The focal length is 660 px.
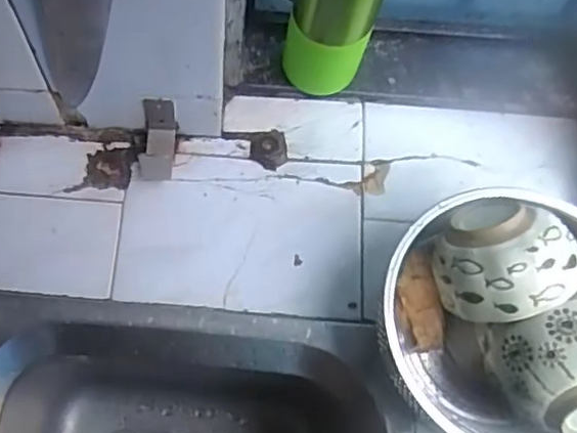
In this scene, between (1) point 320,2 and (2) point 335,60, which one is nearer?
(1) point 320,2

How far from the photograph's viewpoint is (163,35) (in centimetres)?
48.5

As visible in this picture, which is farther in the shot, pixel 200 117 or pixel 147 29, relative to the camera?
pixel 200 117

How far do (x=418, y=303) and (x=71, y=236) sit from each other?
31.6cm

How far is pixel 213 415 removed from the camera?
0.758m

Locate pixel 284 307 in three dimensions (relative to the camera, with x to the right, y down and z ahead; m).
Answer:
(-0.005, 0.081, 0.598)

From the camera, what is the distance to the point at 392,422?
571mm

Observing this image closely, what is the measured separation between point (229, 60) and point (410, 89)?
0.187 meters

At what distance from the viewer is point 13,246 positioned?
592 mm

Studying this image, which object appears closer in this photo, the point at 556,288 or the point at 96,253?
the point at 556,288

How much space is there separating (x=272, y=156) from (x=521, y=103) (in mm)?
251

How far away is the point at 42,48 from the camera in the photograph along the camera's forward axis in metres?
0.495

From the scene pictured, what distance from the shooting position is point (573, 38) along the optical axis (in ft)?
2.204

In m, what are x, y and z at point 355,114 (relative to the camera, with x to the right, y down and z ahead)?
(0.064, -0.101, 0.665)

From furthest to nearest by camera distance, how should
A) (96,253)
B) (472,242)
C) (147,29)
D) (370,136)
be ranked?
1. (370,136)
2. (96,253)
3. (472,242)
4. (147,29)

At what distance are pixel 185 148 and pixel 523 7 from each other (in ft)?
1.149

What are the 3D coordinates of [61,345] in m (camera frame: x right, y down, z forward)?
(-0.205, 0.117, 0.581)

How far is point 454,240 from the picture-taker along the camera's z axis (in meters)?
0.545

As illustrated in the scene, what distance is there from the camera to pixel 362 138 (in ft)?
2.159

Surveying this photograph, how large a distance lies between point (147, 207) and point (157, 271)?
0.209ft

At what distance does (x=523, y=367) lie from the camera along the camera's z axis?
0.514 m

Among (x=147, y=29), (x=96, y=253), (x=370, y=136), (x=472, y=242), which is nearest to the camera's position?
(x=147, y=29)

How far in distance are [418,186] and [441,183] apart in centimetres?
2.3
